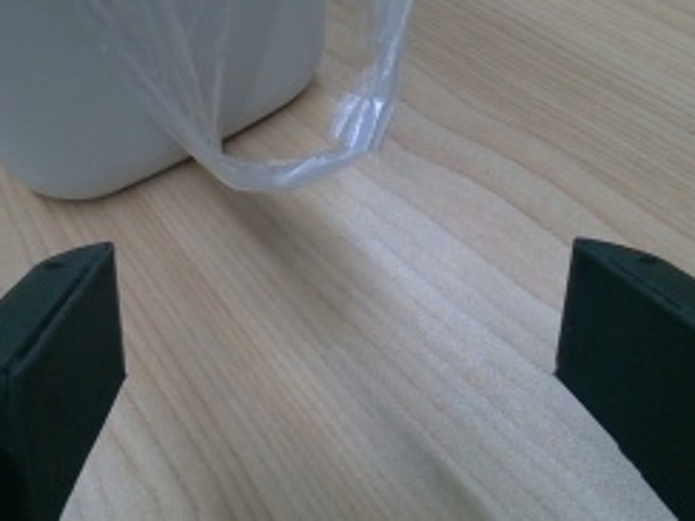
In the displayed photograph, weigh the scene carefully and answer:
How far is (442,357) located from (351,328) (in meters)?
0.022

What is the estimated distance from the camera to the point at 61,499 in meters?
0.071

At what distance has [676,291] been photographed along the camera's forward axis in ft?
0.269

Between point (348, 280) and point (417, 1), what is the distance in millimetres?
120

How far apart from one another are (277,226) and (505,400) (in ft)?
0.231

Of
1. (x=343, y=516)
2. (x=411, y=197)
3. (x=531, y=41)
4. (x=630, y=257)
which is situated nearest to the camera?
(x=630, y=257)

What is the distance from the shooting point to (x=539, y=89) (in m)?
0.196

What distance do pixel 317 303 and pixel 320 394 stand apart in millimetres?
23

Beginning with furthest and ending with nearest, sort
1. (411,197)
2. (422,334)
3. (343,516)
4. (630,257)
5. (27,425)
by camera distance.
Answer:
(411,197), (422,334), (343,516), (630,257), (27,425)

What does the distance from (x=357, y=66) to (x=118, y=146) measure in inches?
3.34

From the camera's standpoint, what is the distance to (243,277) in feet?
0.509

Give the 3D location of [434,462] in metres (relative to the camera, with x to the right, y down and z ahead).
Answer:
(0.018, 0.042, 0.132)

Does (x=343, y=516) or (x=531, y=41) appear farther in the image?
(x=531, y=41)

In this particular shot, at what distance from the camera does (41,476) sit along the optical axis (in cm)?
6.6

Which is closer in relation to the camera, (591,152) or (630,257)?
(630,257)

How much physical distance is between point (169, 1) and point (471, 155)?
0.307ft

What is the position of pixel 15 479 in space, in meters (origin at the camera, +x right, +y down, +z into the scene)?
(-0.035, 0.023, 0.063)

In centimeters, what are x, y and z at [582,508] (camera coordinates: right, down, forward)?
(4.6, 4.9, 12.8)

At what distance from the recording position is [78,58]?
13.0cm

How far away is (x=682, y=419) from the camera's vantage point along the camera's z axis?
0.253ft

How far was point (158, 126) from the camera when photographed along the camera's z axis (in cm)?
15.6

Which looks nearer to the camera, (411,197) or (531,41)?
(411,197)

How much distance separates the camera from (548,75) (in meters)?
0.200
